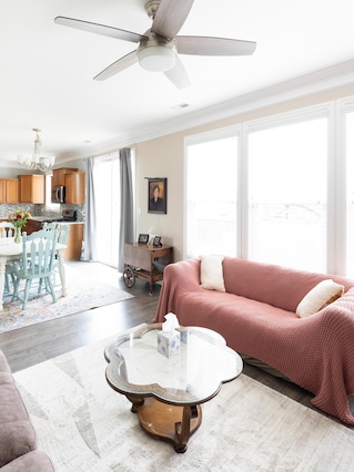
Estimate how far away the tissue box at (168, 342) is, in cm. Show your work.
Opposite edges: (168, 331), (168, 358)
Physical size ~ 18.0 cm
Size in pixels = 358 - 331 = 27 px
Focal length ~ 290 px
Distance = focal length * physical size / size in pixels = 290 * 18.0 / 27 = 193.3 cm
